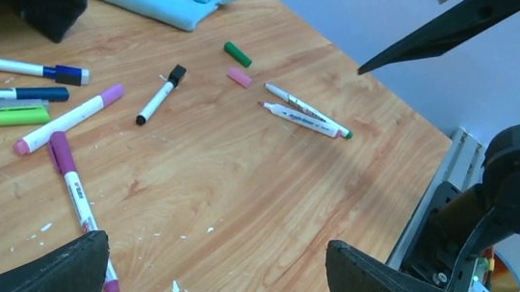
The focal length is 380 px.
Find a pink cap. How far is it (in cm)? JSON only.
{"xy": [234, 74], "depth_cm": 45.9}
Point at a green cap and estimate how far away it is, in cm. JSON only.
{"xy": [20, 114], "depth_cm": 29.7}
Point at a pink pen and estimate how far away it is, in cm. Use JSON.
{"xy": [61, 154], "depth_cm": 29.0}
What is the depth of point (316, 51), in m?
0.607
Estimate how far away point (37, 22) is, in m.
0.370
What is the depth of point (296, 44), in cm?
59.3
